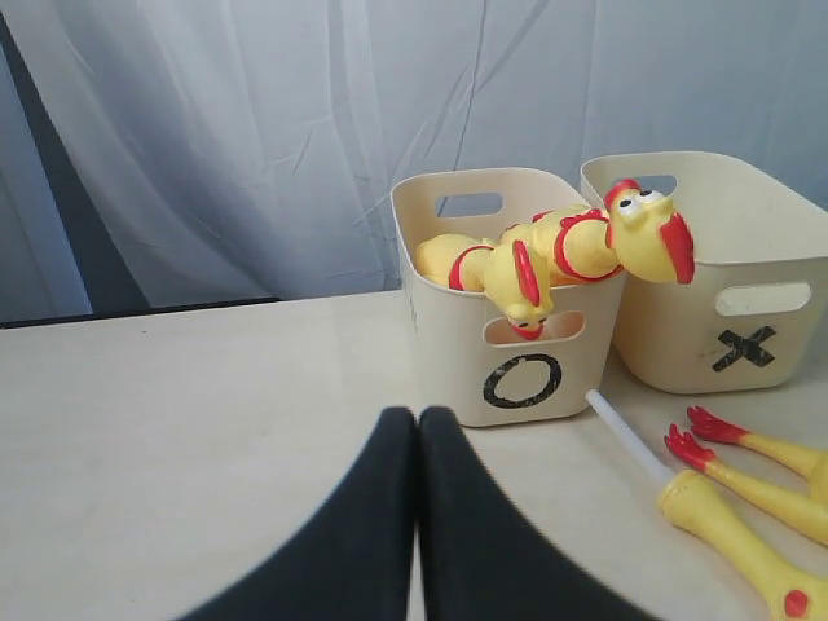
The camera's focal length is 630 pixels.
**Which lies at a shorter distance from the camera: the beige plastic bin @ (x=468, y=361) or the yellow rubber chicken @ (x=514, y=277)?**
The yellow rubber chicken, I think.

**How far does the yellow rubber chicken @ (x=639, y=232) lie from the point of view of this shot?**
Somewhere near 0.310 m.

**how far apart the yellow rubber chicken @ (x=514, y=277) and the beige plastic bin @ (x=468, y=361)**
The distance is about 0.159 m.

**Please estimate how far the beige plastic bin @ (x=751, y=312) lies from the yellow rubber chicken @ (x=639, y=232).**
I get 0.284 m.

